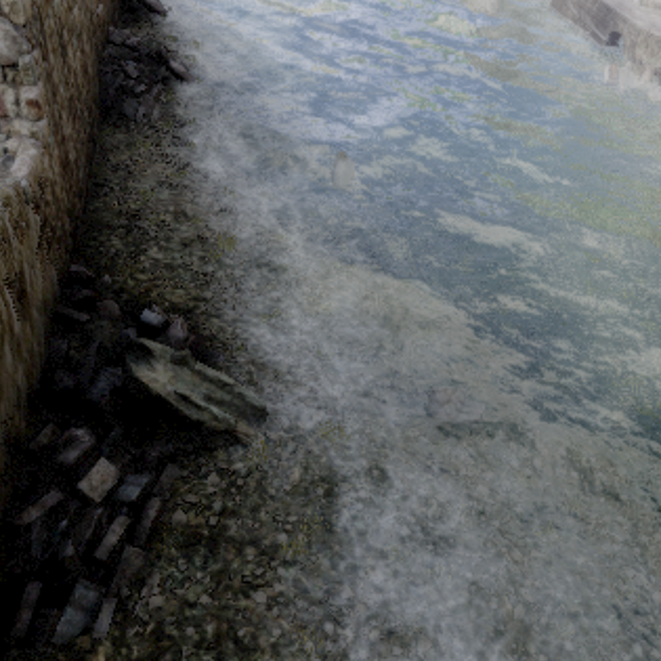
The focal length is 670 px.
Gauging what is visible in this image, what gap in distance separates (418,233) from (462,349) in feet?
16.9

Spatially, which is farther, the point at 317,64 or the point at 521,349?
the point at 317,64

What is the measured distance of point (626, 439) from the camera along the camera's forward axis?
12.9m

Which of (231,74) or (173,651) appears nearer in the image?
(173,651)

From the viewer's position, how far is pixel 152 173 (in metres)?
18.4

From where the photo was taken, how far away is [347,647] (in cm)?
888

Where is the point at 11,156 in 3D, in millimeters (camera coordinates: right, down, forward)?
(-4573, -2544, 10836)

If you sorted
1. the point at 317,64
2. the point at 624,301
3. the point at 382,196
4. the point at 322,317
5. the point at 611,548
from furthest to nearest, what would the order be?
the point at 317,64 → the point at 382,196 → the point at 624,301 → the point at 322,317 → the point at 611,548

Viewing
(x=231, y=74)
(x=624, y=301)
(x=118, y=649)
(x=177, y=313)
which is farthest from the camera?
(x=231, y=74)

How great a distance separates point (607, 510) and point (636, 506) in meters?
0.64

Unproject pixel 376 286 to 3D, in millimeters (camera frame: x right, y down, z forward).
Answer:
(1229, -1068, 16524)

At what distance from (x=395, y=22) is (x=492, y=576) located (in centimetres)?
3305

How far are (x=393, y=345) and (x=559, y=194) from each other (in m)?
10.7

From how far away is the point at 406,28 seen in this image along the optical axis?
35517 millimetres

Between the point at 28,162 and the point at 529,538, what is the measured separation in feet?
31.7

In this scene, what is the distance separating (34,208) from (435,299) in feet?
29.3

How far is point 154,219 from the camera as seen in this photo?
16290 mm

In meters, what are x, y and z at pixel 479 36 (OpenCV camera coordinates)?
(8.14, -15.67, 35.58)

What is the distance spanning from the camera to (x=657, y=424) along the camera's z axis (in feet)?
43.8

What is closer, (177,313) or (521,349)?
(177,313)

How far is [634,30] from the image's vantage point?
3278 cm

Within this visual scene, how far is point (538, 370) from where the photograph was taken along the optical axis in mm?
14515

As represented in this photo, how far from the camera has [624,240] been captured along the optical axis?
1957 centimetres
